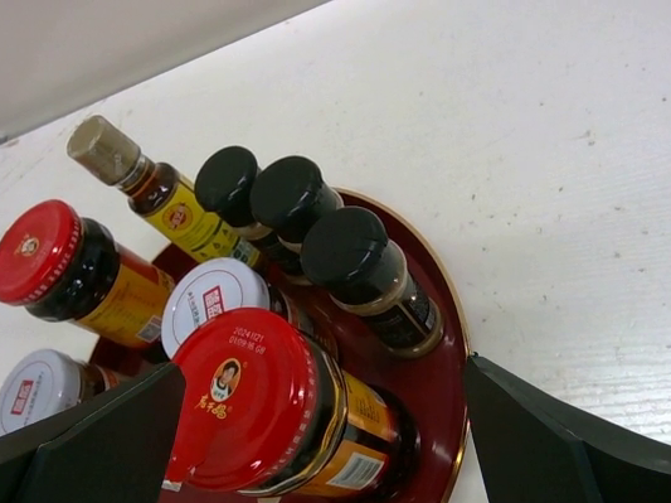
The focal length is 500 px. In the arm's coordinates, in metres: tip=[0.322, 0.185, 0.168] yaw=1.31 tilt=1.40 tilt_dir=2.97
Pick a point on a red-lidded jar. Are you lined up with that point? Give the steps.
Red-lidded jar: pixel (276, 422)
Going straight down, the gripper lands at: (450, 457)
Error right in the picture ≈ -0.021 m
Error up in the picture ≈ -0.011 m (measured parallel to the ground, though from here the point appears above the landing spot)
Picture right, in the arm's axes = (cos(yaw), sin(yaw)) = (cos(1.31), sin(1.31)) = (0.258, 0.966)
Picture up, in the arm's axes = (-sin(yaw), cos(yaw)) = (-0.966, 0.258)
Move = error right * picture right + error up * picture up = -0.021 * (0.258, 0.966) + (-0.011) * (-0.966, 0.258) = (0.005, -0.023) m
Goal = tip + move = (0.322, 0.185) + (0.005, -0.023) = (0.327, 0.162) m
Length of the move = sqrt(0.005^2 + (-0.023)^2) = 0.024 m
Lined up (within 0.02 m)? 0.024 >= 0.02, so no
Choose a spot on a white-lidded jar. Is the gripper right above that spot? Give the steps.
White-lidded jar: pixel (223, 284)
Going straight down, the gripper lands at: (450, 457)
Error right in the picture ≈ -0.081 m
Error up in the picture ≈ 0.077 m
Picture right, in the arm's axes = (cos(yaw), sin(yaw)) = (cos(1.31), sin(1.31)) = (0.258, 0.966)
Picture up, in the arm's axes = (-sin(yaw), cos(yaw)) = (-0.966, 0.258)
Move = error right * picture right + error up * picture up = -0.081 * (0.258, 0.966) + 0.077 * (-0.966, 0.258) = (-0.095, -0.058) m
Goal = tip + move = (0.322, 0.185) + (-0.095, -0.058) = (0.227, 0.127) m
Length of the move = sqrt((-0.095)^2 + (-0.058)^2) = 0.111 m
Lined up (within 0.02 m)? 0.111 >= 0.02, so no
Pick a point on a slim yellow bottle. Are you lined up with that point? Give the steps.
Slim yellow bottle: pixel (161, 196)
Going straight down, the gripper lands at: (450, 457)
Error right in the picture ≈ -0.125 m
Error up in the picture ≈ 0.144 m
Picture right, in the arm's axes = (cos(yaw), sin(yaw)) = (cos(1.31), sin(1.31)) = (0.258, 0.966)
Picture up, in the arm's axes = (-sin(yaw), cos(yaw)) = (-0.966, 0.258)
Move = error right * picture right + error up * picture up = -0.125 * (0.258, 0.966) + 0.144 * (-0.966, 0.258) = (-0.171, -0.084) m
Goal = tip + move = (0.322, 0.185) + (-0.171, -0.084) = (0.151, 0.101) m
Length of the move = sqrt((-0.171)^2 + (-0.084)^2) = 0.191 m
Lined up (within 0.02 m)? 0.191 >= 0.02, so no
